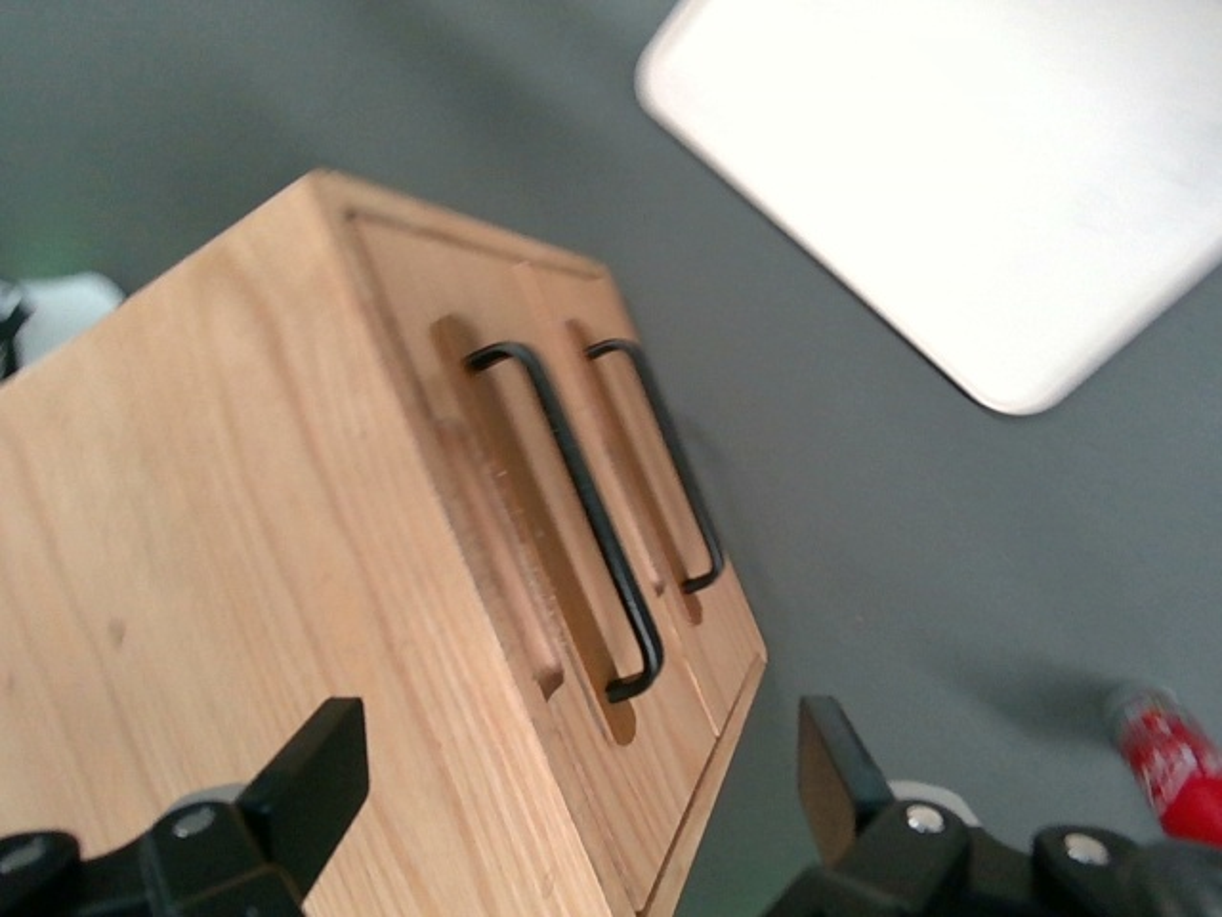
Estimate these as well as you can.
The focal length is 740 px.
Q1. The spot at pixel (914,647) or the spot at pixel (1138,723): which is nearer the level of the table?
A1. The spot at pixel (914,647).

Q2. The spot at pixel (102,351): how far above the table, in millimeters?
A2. 336 mm.

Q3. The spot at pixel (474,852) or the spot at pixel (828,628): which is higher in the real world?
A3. The spot at pixel (474,852).

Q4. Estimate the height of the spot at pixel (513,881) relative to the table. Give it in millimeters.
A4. 343 mm.

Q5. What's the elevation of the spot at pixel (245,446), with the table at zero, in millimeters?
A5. 339 mm.

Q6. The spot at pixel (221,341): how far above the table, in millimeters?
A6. 338 mm.

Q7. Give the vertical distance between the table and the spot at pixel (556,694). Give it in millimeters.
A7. 318 mm.

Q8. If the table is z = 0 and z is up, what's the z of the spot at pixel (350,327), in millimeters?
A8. 339 mm.

